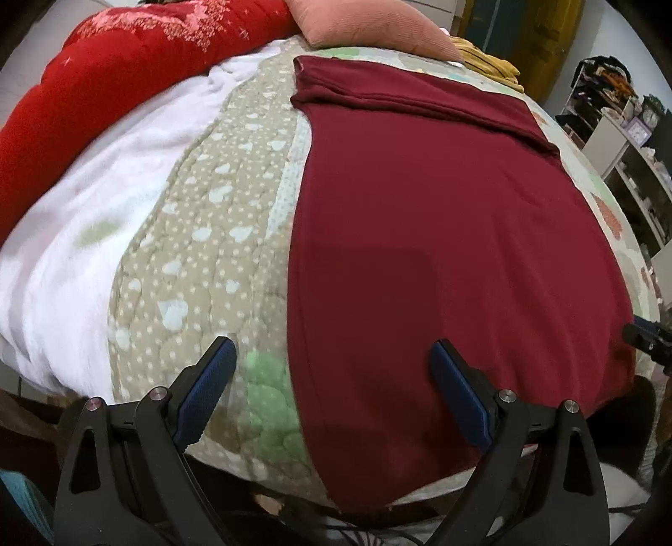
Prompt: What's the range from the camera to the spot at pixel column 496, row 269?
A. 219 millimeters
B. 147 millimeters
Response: B. 147 millimeters

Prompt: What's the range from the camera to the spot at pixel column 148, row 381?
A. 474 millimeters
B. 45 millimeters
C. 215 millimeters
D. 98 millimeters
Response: D. 98 millimeters

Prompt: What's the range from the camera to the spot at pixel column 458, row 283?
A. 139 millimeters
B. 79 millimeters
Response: A. 139 millimeters

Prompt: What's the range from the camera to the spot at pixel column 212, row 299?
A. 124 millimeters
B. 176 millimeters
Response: A. 124 millimeters

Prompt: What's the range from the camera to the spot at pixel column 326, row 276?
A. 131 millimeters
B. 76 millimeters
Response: A. 131 millimeters

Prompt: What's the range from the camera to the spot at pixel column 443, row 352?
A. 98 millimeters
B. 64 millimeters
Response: A. 98 millimeters

